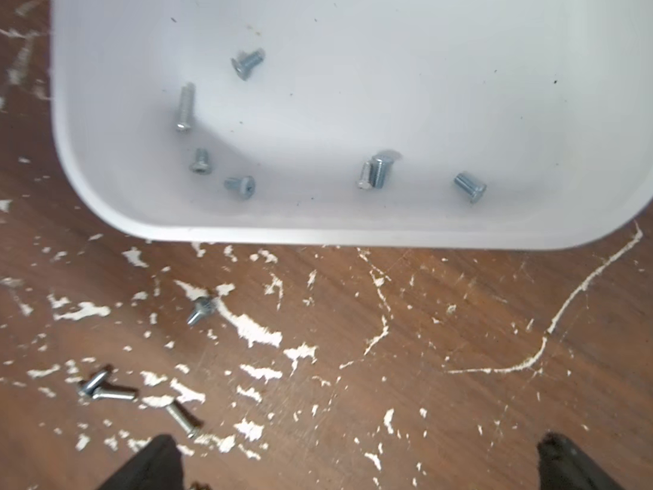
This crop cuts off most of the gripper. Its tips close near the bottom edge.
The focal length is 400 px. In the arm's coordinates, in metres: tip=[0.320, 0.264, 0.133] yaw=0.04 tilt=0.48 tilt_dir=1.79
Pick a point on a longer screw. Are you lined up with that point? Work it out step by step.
Longer screw: at (247, 61)
Spot straight below the gripper: (378, 334)
Offset right in the picture ≈ -0.072 m
Offset up in the picture ≈ 0.137 m
Picture right, in the arm's axes = (cos(yaw), sin(yaw)) = (cos(0.04), sin(0.04)) = (0.999, 0.040)
Picture up, in the arm's axes = (-sin(yaw), cos(yaw)) = (-0.040, 0.999)
Move = offset right × picture right + offset up × picture up = -0.072 × (0.999, 0.040) + 0.137 × (-0.040, 0.999) = (-0.077, 0.134) m
Goal = tip + move = (0.320, 0.264) + (-0.077, 0.134) = (0.243, 0.398) m
Distance to move = √((-0.077)² + 0.134²) = 0.155 m
Lined up (within 0.02 m)? 0.155 ≥ 0.02, so no
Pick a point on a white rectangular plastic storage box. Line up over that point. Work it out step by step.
White rectangular plastic storage box: at (470, 24)
Spot straight below the gripper: (378, 334)
Offset right in the picture ≈ 0.047 m
Offset up in the picture ≈ 0.152 m
Picture right, in the arm's axes = (cos(yaw), sin(yaw)) = (cos(0.04), sin(0.04)) = (0.999, 0.040)
Picture up, in the arm's axes = (-sin(yaw), cos(yaw)) = (-0.040, 0.999)
Move = offset right × picture right + offset up × picture up = 0.047 × (0.999, 0.040) + 0.152 × (-0.040, 0.999) = (0.041, 0.154) m
Goal = tip + move = (0.320, 0.264) + (0.041, 0.154) = (0.361, 0.418) m
Distance to move = √(0.041² + 0.154²) = 0.159 m
Lined up before the move (within 0.02 m)? 0.159 ≥ 0.02, so no
